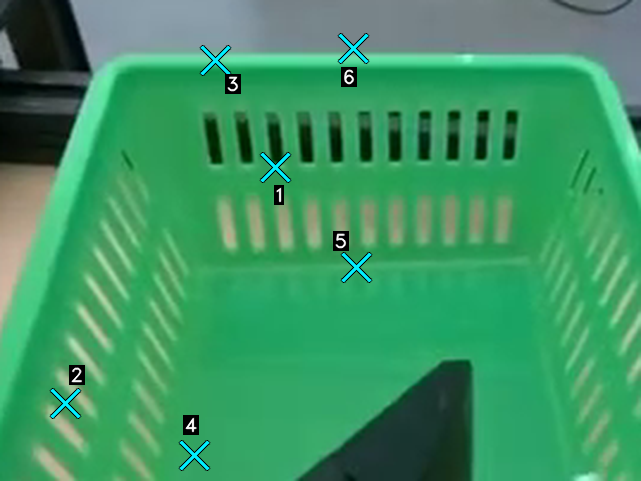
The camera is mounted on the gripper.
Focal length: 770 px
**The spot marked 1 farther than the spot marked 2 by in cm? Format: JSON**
{"result_cm": 4.9}

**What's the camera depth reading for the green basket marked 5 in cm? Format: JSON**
{"result_cm": 20.9}

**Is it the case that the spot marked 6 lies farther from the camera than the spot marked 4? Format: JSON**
{"result": true}

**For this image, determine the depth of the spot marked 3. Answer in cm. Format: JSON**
{"result_cm": 18.0}

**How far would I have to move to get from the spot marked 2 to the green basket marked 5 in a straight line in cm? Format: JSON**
{"result_cm": 8.7}

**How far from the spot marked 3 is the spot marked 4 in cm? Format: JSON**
{"result_cm": 8.6}

